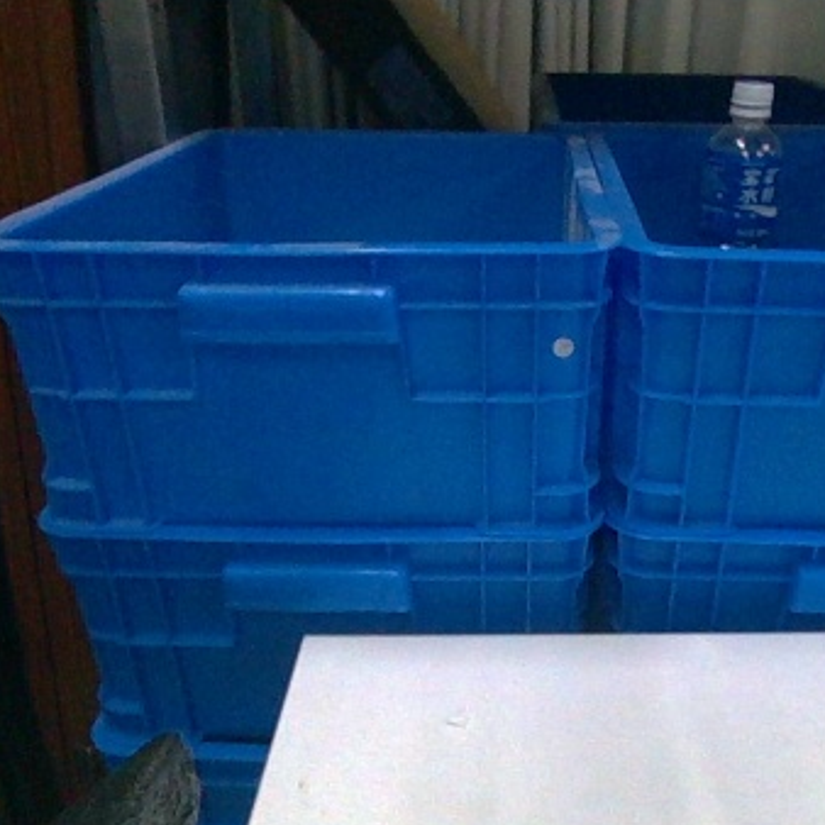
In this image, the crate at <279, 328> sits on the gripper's left.
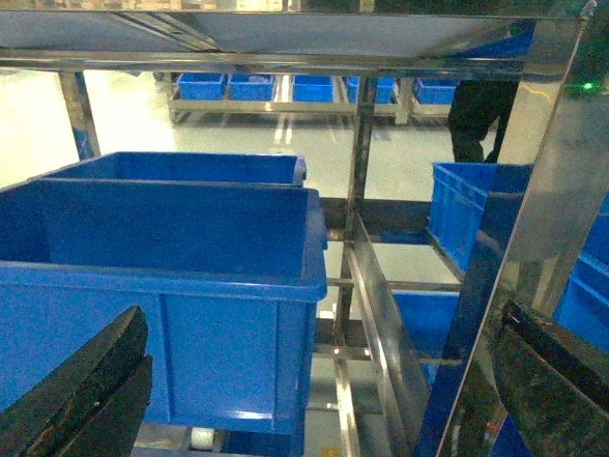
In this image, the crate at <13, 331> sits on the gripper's left.
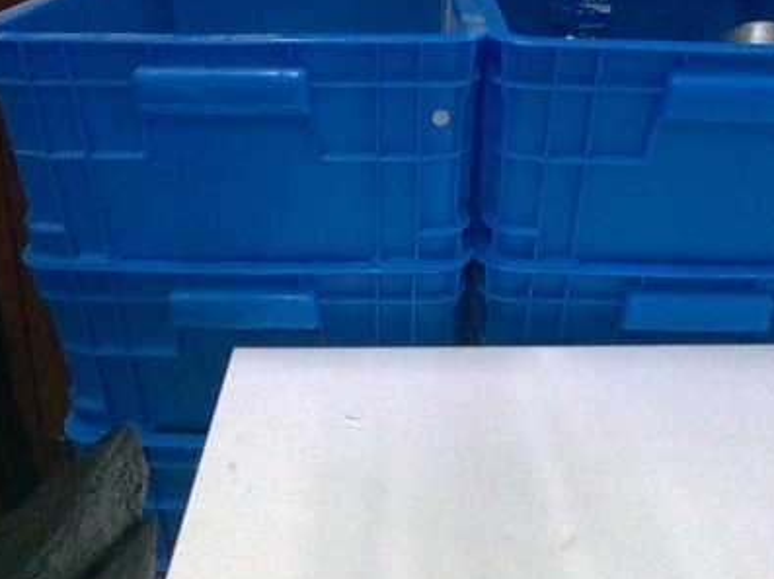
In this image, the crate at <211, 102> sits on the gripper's left.
